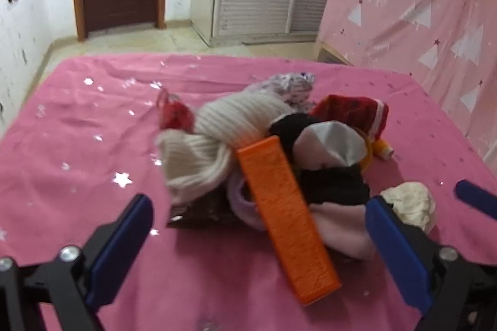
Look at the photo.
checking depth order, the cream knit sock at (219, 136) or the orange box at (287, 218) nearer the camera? the orange box
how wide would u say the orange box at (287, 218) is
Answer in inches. ~1.0 inches
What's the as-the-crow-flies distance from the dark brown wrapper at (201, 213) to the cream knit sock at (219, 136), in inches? ~2.0 inches
